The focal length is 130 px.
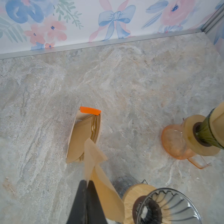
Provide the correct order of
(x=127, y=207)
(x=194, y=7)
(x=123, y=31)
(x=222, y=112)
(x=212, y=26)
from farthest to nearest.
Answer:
(x=212, y=26) → (x=194, y=7) → (x=123, y=31) → (x=222, y=112) → (x=127, y=207)

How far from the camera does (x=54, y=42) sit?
0.47 metres

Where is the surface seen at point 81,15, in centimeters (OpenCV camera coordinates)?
(-11.0, -31.4, 43.0)

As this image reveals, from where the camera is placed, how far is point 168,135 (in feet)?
1.39

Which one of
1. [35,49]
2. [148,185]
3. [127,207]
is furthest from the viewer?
[35,49]

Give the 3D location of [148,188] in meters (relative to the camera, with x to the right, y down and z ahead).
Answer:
(0.072, 0.149, 0.278)

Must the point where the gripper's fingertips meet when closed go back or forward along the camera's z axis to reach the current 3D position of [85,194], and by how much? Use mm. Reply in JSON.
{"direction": "back", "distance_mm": 17}

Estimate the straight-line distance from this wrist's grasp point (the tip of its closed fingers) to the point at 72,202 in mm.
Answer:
294

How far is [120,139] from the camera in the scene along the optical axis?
411mm

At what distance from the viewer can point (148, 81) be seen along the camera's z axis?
20.55 inches

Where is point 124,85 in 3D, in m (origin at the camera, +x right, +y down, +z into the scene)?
(0.040, -0.093, 0.487)

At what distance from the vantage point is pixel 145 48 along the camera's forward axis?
0.58 meters

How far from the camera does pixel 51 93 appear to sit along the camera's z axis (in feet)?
1.30

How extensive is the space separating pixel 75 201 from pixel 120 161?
0.34 metres

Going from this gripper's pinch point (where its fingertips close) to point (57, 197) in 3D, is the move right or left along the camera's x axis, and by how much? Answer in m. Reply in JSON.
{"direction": "left", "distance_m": 0.126}

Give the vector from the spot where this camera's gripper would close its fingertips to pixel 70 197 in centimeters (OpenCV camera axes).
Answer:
(-9.4, 16.1, 22.5)

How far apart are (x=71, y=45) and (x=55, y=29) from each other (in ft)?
0.25

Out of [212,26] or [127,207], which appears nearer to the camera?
[127,207]

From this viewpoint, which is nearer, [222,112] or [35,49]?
[222,112]

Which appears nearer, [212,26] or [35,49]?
[35,49]

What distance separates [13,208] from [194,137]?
1.592 feet

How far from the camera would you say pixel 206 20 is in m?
0.71

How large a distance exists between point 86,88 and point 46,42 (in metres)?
0.24

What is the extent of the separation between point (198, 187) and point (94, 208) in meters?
0.48

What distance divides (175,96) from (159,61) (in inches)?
6.12

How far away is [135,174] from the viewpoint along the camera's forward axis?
0.39 m

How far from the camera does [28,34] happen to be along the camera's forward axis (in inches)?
15.78
